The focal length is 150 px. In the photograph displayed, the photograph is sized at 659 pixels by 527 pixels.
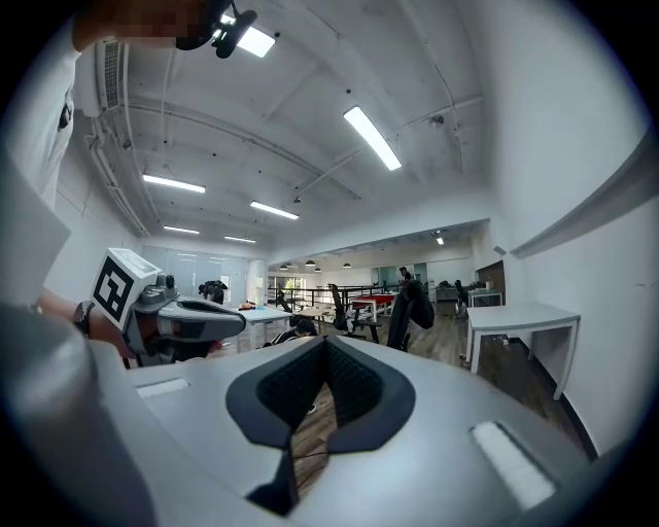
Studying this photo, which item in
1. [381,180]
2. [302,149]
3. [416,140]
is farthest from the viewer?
[381,180]

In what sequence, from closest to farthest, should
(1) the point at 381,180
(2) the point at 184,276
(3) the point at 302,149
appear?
1. (3) the point at 302,149
2. (1) the point at 381,180
3. (2) the point at 184,276

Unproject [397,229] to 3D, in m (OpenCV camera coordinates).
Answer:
(1.493, -0.666, 3.117)

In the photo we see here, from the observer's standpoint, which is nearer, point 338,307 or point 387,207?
point 338,307

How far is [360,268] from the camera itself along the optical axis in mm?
5125

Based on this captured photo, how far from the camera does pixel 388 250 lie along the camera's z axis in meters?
5.214

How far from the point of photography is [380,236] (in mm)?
3399

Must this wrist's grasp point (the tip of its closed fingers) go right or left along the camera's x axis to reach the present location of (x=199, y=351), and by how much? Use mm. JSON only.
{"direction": "left", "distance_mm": 161}

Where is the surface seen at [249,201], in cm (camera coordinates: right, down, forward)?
(-231.8, -174.5, 414.8)

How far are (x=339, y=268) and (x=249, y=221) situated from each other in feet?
12.874

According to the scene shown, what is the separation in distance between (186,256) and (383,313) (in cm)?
703.1

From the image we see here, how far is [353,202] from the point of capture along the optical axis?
156.14 inches

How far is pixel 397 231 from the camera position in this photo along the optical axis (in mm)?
3113

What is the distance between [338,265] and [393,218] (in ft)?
8.641

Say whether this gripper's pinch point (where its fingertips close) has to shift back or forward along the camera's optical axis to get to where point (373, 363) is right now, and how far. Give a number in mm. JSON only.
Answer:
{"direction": "back", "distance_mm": 38}

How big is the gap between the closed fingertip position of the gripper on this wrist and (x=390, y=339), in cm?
122.7

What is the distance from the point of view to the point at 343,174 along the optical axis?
303.9 centimetres

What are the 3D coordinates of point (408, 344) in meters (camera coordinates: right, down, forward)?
(1.440, 1.515, 2.407)

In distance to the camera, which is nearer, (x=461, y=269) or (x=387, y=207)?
(x=387, y=207)

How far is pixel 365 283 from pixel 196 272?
19.229 ft

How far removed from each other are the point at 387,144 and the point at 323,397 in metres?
2.964

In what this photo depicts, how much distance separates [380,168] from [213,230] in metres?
5.975

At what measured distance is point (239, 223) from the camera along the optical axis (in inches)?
214.82

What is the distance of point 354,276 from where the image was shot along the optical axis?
16.688 ft

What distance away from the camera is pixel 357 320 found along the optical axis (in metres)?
2.542

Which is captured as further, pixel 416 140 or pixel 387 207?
pixel 387 207

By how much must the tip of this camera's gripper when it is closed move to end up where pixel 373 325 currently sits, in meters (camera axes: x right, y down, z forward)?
(0.490, 0.650, 1.444)
